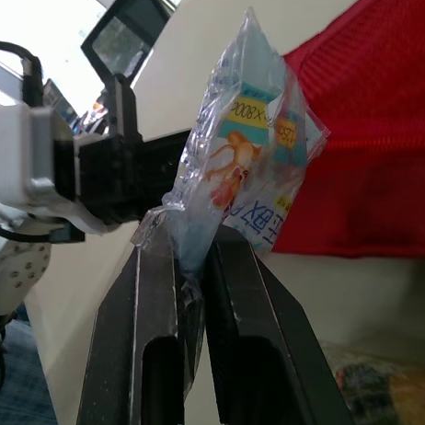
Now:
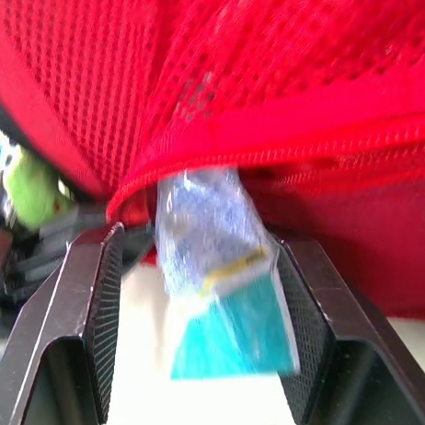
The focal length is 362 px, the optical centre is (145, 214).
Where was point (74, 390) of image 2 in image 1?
on the gripper
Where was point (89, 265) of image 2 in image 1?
on the gripper
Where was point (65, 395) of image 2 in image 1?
on the gripper
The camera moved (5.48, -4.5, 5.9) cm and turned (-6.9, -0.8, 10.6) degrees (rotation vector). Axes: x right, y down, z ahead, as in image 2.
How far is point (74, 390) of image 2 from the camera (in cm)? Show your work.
In image 1: it moves with the camera, so can't triangulate
Depth ≈ 6.3 cm
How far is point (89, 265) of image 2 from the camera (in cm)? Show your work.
In image 1: it moves with the camera, so can't triangulate
Depth ≈ 7.3 cm
